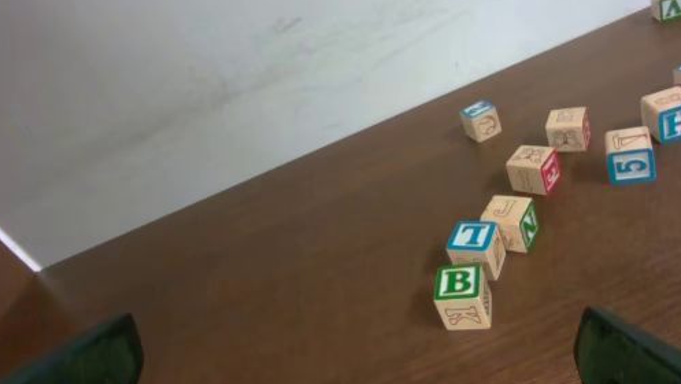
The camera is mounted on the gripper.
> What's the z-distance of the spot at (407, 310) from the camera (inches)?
Estimated at 13.0 in.
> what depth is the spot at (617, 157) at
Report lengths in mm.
I'd estimate 324 mm.
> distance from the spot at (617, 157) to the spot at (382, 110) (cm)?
34.4 cm
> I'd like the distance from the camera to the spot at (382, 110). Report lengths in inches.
About 24.5 in.
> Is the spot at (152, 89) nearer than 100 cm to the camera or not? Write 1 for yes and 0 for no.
1
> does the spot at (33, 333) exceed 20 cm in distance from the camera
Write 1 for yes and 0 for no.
1
